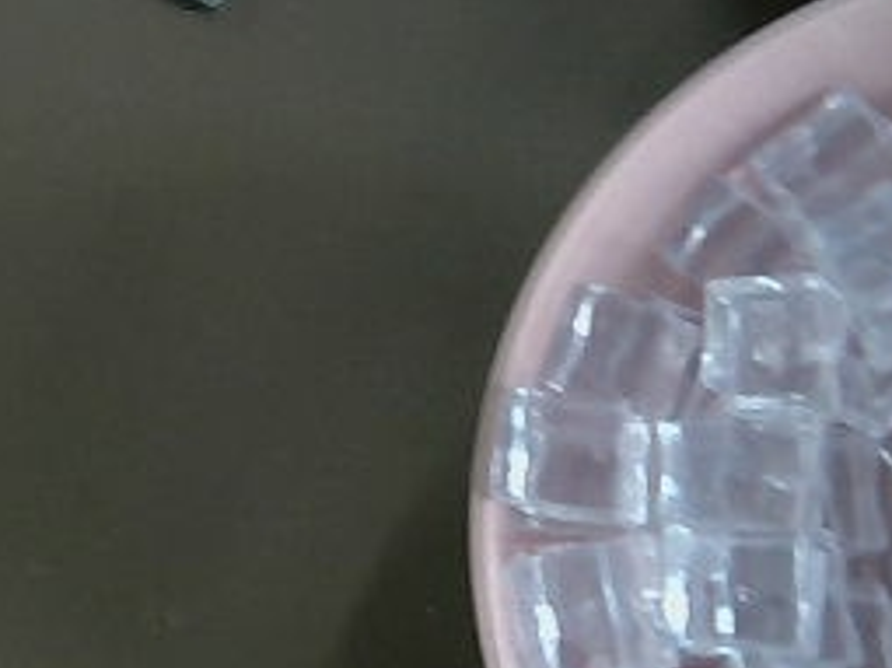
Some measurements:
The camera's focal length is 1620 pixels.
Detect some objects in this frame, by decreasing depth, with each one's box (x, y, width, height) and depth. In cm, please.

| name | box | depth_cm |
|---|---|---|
| clear plastic ice cube | [654, 406, 172, 126] | 30.1 |
| clear plastic ice cube | [654, 528, 189, 130] | 30.0 |
| clear plastic ice cube | [700, 273, 150, 140] | 29.7 |
| clear plastic ice cube | [542, 283, 161, 133] | 28.7 |
| clear plastic ice cube | [490, 388, 161, 140] | 27.9 |

